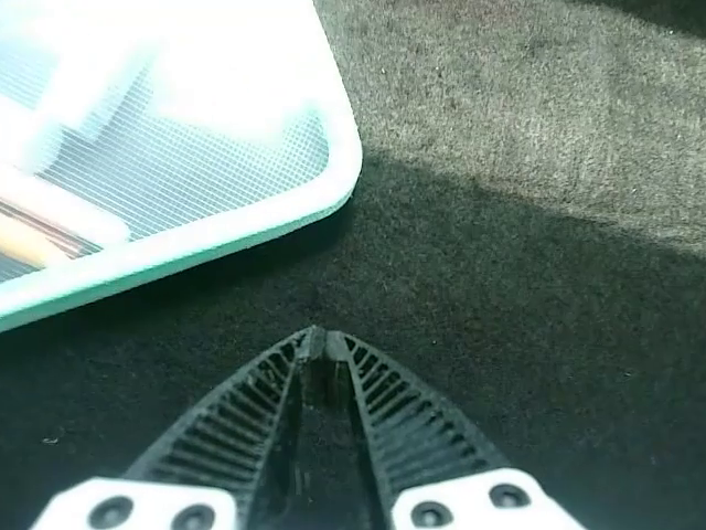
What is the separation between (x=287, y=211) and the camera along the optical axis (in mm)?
177

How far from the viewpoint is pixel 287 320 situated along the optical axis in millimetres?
185

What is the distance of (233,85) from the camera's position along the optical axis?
0.201m

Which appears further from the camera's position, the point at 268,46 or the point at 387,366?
the point at 268,46

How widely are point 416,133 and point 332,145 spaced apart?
0.041 metres

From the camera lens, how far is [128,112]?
193 millimetres

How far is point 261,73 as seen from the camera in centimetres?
20.3

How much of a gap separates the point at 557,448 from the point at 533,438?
0.010m

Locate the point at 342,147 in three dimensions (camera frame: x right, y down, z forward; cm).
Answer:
(-0.9, -4.5, 18.9)

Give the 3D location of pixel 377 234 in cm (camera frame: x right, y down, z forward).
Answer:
(0.5, -1.2, 19.7)

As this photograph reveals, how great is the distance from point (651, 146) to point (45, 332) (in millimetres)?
256

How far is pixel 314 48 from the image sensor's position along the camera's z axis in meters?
0.200

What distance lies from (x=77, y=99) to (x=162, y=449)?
0.509ft

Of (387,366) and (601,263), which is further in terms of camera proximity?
(601,263)

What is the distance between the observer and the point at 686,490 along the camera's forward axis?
191mm

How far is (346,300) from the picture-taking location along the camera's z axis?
190mm

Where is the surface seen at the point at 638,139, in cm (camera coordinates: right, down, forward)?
(12.2, -5.6, 22.3)

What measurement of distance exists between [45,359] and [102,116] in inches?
3.61

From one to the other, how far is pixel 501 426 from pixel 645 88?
167mm

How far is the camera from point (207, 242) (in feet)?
0.557
